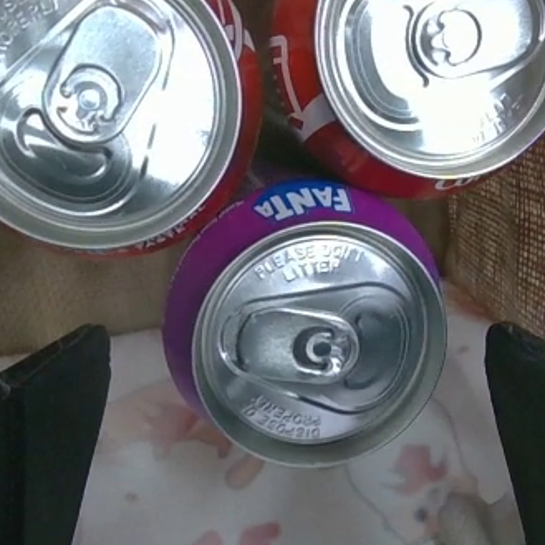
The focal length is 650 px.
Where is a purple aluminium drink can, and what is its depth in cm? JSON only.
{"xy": [303, 330], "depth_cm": 13.3}
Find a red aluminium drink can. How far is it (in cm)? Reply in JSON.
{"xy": [426, 45], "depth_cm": 12.3}
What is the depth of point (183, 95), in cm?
11.8
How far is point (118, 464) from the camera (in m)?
0.174
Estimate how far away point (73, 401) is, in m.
0.123
